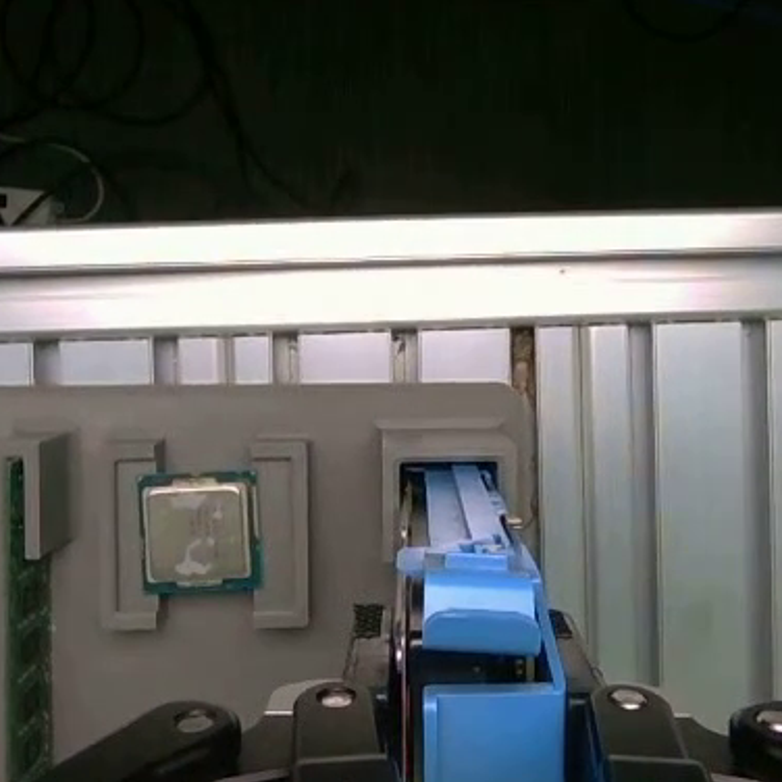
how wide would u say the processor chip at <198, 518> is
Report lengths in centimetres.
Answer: 3.5 centimetres.
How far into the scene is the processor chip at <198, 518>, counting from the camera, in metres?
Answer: 0.255 metres.
